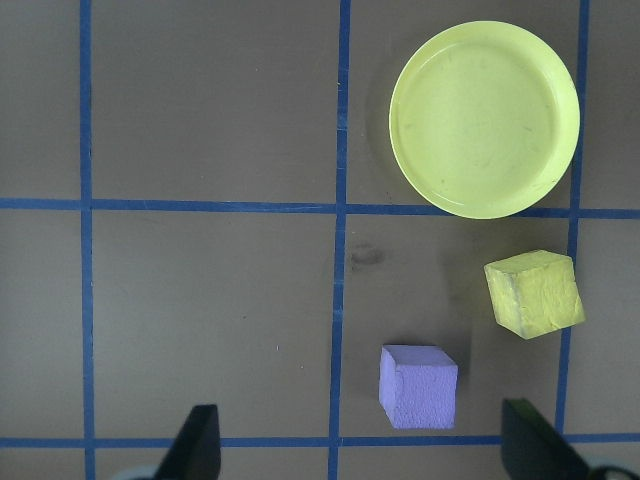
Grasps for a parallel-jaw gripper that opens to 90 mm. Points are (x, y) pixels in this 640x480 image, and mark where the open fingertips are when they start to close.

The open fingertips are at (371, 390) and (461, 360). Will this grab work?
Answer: Yes

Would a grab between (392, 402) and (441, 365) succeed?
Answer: No

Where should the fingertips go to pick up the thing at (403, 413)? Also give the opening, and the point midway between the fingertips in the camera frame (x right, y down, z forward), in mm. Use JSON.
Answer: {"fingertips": [[379, 412], [454, 354]], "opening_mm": 90, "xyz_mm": [88, 137, 439]}

